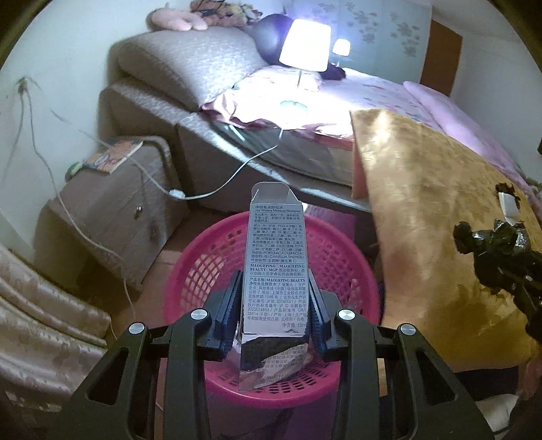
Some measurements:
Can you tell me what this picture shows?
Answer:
A two-fingered gripper holds a pale object covered in printed text above a round pink container on the floor of a bedroom, with a bed, a lit lamp and a cloth-covered table nearby.
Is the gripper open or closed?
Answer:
Closed around an object
what's the real distance the pink basket at pixel (352, 271) to the point at pixel (276, 267)
Round it. Reply in plain English.
Answer:
14 cm or so.
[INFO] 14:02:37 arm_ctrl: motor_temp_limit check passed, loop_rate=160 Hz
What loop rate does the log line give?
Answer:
160 Hz
I'd like the distance from the camera to the spot at pixel (236, 178). Round it. Reply in plain English.
Answer:
Estimated at 74 cm.
Is the spot at pixel (272, 317) more than 20 cm from where the picture was taken? (yes/no)
Answer:
no
Of the two, the pink basket at pixel (352, 271) and the point at pixel (276, 267), which is closest to the camera? Reply in plain English.
Answer:
The point at pixel (276, 267).
